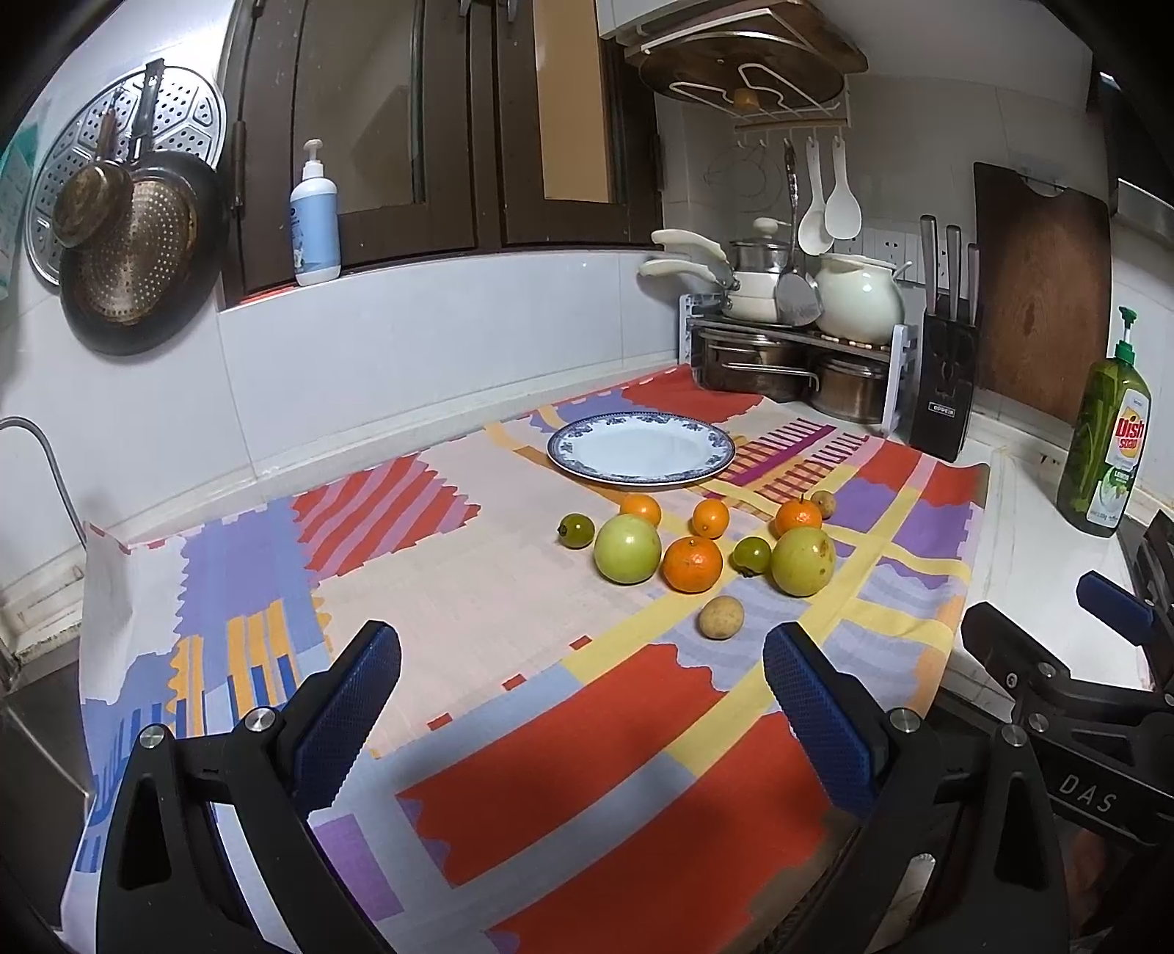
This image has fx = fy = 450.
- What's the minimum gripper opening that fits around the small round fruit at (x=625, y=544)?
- Roughly 4.7 centimetres
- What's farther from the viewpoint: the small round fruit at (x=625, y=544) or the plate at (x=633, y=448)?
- The plate
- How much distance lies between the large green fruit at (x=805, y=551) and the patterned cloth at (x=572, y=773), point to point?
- Roughly 20.3 centimetres
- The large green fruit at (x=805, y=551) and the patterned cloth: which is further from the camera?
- The large green fruit
